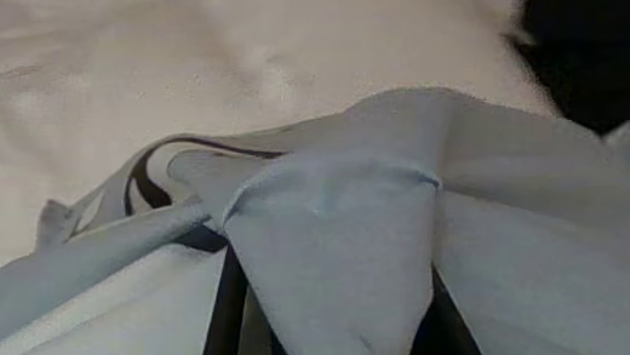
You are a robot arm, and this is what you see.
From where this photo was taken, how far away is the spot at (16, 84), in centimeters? Looks like 90.4 cm.
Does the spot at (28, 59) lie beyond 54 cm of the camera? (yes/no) Yes
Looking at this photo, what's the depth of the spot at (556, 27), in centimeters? 108.3 cm from the camera.
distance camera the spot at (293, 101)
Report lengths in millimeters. The spot at (293, 101) sits about 782 mm away.
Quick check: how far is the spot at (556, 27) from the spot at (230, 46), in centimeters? ~45.7 cm
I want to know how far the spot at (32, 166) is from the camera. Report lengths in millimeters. It's about 812 mm away.
